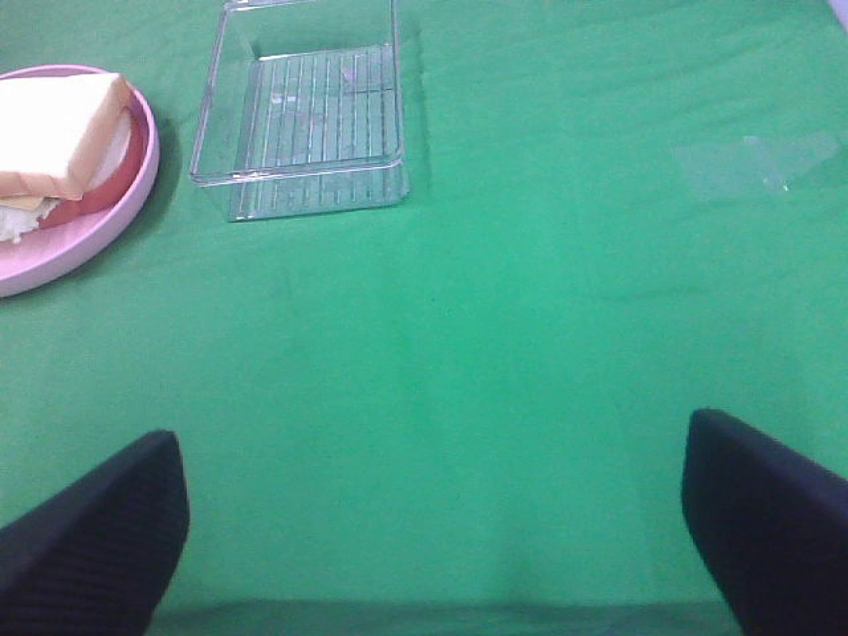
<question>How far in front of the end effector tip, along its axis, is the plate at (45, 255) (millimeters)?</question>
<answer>313 millimeters.</answer>
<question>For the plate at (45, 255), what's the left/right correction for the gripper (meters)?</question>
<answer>Left by 0.235 meters.</answer>
